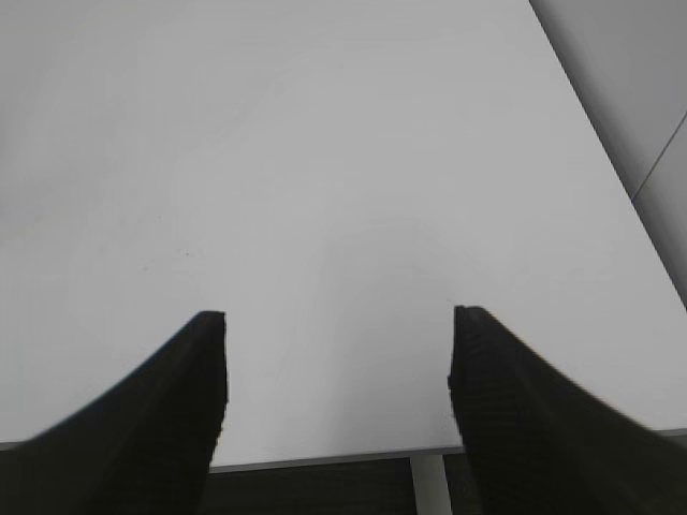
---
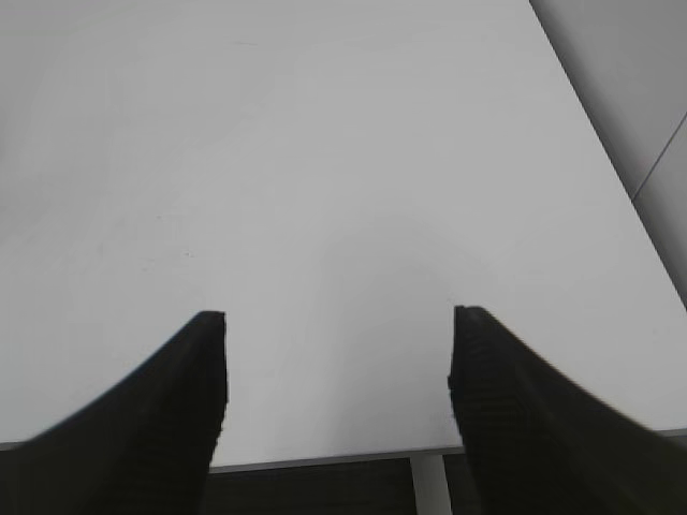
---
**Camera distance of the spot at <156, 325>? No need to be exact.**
382mm

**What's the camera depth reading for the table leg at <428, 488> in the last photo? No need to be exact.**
923mm

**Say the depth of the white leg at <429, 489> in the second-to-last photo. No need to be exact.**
921mm

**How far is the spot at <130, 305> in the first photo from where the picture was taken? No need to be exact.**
393mm

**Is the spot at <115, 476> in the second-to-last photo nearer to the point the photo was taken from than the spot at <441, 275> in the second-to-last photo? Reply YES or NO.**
YES

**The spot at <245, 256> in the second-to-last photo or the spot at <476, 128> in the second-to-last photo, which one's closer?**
the spot at <245, 256> in the second-to-last photo

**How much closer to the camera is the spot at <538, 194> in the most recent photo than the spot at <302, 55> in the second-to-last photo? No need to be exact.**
126mm

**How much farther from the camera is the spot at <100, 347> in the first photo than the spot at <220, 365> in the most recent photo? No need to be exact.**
260mm

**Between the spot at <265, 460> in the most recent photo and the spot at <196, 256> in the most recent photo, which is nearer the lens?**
the spot at <265, 460> in the most recent photo

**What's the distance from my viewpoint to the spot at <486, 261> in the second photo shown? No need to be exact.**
405mm

